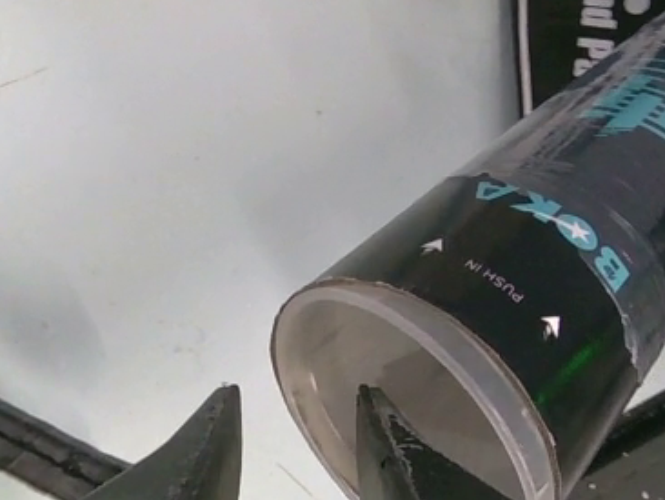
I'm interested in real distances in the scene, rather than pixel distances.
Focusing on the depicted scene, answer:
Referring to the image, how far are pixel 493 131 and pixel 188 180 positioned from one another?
17.3 centimetres

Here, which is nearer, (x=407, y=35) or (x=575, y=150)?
(x=575, y=150)

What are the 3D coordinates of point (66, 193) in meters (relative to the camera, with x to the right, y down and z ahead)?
(-0.134, -0.028, 0.356)

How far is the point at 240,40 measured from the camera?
0.379 meters

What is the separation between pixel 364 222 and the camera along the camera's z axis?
0.393 meters

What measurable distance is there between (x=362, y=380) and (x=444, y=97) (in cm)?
28.1

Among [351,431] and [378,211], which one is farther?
[378,211]

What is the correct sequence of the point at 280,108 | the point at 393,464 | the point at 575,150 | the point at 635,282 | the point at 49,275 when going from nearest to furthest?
the point at 393,464 < the point at 635,282 < the point at 575,150 < the point at 49,275 < the point at 280,108

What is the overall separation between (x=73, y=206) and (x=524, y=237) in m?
0.274

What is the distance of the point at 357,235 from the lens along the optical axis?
0.392 m

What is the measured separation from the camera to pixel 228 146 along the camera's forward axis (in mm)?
376

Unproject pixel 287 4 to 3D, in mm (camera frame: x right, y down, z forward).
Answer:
(-24, -128, 386)

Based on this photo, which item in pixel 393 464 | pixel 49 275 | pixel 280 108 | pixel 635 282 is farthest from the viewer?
pixel 280 108

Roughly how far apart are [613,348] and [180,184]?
0.273 metres

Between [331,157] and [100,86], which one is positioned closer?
[100,86]

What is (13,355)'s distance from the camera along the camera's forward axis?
1.138 ft

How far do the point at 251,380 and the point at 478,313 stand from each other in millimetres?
266

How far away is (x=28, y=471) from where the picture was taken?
28.0 centimetres

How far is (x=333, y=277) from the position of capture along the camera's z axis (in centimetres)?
14.0

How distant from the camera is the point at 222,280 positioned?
1.225 feet

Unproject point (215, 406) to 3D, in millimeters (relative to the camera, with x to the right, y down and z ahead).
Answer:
(-21, 28, 126)

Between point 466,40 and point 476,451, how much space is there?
32.0cm

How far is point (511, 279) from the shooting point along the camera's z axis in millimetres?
133
